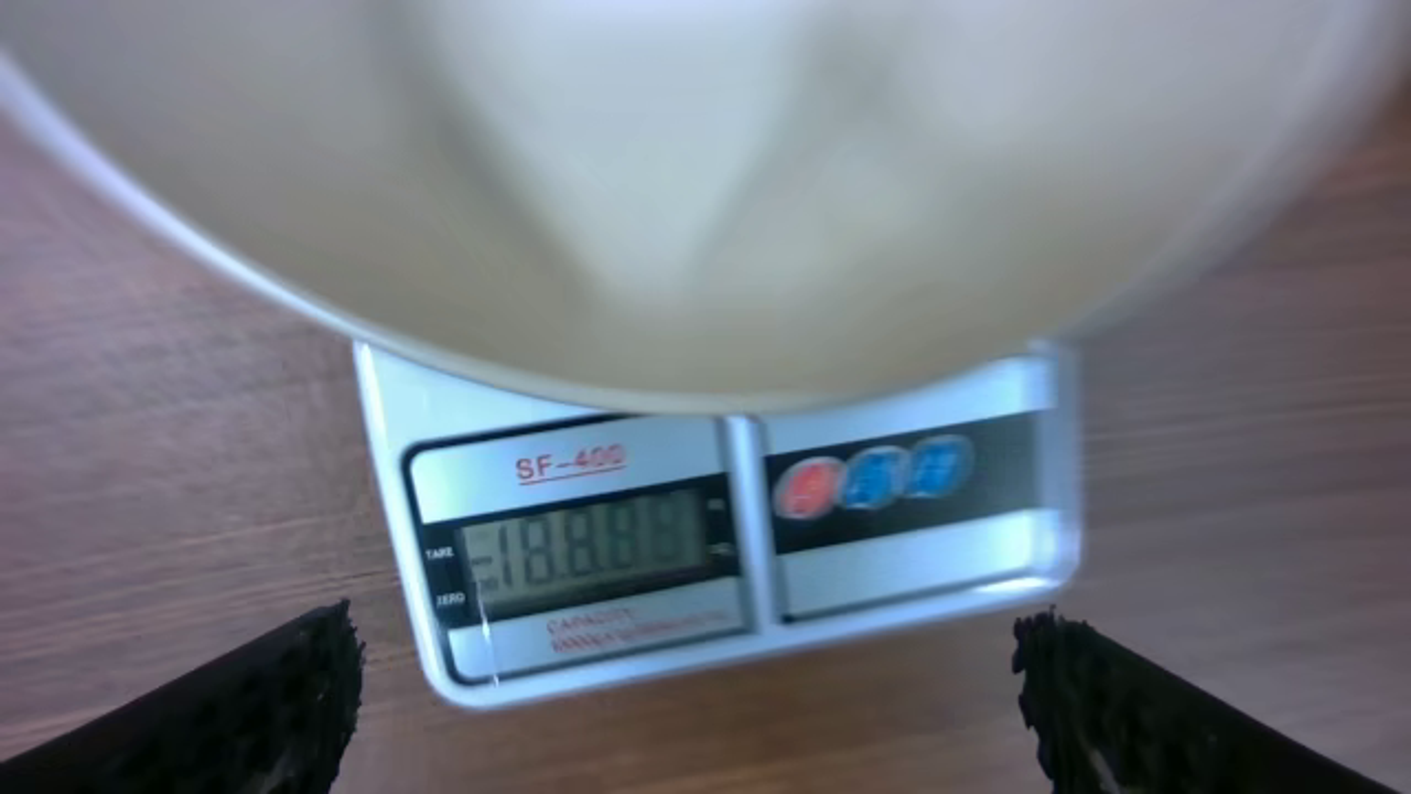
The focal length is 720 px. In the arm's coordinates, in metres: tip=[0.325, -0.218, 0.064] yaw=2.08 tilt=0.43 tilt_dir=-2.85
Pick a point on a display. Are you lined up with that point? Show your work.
Display: pixel (587, 550)
Going straight down, the gripper lands at: (675, 546)
Offset right in the picture ≈ -0.018 m
Offset up in the picture ≈ 0.000 m
Picture right, in the arm's axes = (cos(yaw), sin(yaw)) = (cos(2.08), sin(2.08)) = (-0.487, 0.873)
Picture up, in the arm's axes = (-sin(yaw), cos(yaw)) = (-0.873, -0.487)
Move = offset right · picture right + offset up · picture up = -0.018 · (-0.487, 0.873) + 0.000 · (-0.873, -0.487) = (0.009, -0.016) m
New position = tip + move = (0.325, -0.218) + (0.009, -0.016) = (0.334, -0.234) m
Distance to move = √(0.009² + (-0.016)²) = 0.018 m
Lined up (within 0.02 m)? 0.018 < 0.02, so yes
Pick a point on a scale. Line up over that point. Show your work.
Scale: pixel (927, 550)
Going straight down, the gripper lands at: (675, 546)
Offset right in the picture ≈ 0.057 m
Offset up in the picture ≈ -0.002 m
Picture right, in the arm's axes = (cos(yaw), sin(yaw)) = (cos(2.08), sin(2.08)) = (-0.487, 0.873)
Picture up, in the arm's axes = (-sin(yaw), cos(yaw)) = (-0.873, -0.487)
Move = offset right · picture right + offset up · picture up = 0.057 · (-0.487, 0.873) + (-0.002) · (-0.873, -0.487) = (-0.026, 0.051) m
New position = tip + move = (0.325, -0.218) + (-0.026, 0.051) = (0.299, -0.167) m
Distance to move = √((-0.026)² + 0.051²) = 0.057 m
Lined up before the move (within 0.02 m)? 0.057 ≥ 0.02, so no
